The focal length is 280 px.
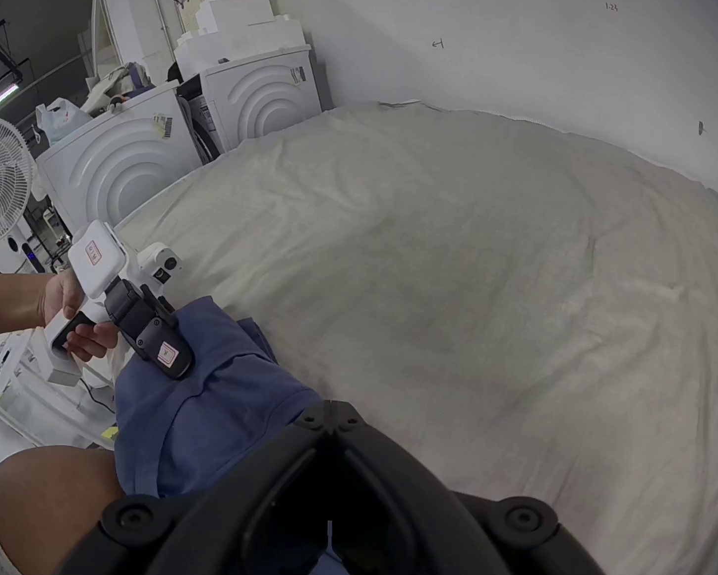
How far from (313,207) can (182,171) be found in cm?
77.0

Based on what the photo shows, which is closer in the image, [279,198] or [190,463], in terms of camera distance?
[190,463]

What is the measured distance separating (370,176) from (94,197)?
0.90 metres

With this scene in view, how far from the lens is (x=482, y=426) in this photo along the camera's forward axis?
169mm

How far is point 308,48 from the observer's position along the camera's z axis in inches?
38.60

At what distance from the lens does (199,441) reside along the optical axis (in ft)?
0.53

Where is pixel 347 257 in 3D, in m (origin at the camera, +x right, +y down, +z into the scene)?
(-0.012, -0.034, 0.316)

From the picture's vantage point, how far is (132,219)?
1.966 feet

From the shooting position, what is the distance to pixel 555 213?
0.32m

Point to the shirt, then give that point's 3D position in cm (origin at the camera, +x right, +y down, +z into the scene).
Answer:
(206, 414), at (-11.2, 9.7, 17.7)

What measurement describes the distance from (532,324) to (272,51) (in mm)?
1299

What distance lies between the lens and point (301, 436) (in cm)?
7.7

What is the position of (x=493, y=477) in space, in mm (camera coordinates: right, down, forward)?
(90, 122, 143)

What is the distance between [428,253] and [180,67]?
1241 millimetres

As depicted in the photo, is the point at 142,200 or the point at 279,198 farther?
the point at 142,200

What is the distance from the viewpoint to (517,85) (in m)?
0.69

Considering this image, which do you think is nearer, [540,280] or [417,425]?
[417,425]

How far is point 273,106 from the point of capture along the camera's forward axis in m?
0.99
